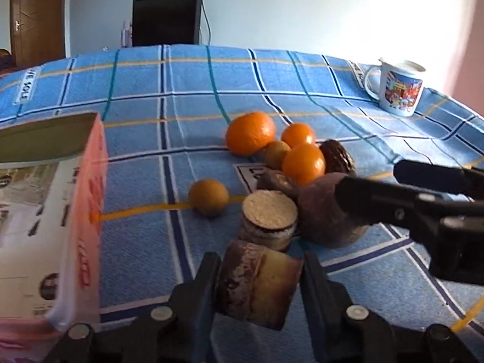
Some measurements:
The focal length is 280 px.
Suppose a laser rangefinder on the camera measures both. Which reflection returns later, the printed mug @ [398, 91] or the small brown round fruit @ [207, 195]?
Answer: the printed mug
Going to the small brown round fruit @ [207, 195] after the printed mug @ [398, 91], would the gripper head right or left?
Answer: left
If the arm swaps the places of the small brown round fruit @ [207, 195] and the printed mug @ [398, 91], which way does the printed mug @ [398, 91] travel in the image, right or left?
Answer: left
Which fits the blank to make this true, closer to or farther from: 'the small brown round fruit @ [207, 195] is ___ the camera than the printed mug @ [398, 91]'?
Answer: closer to
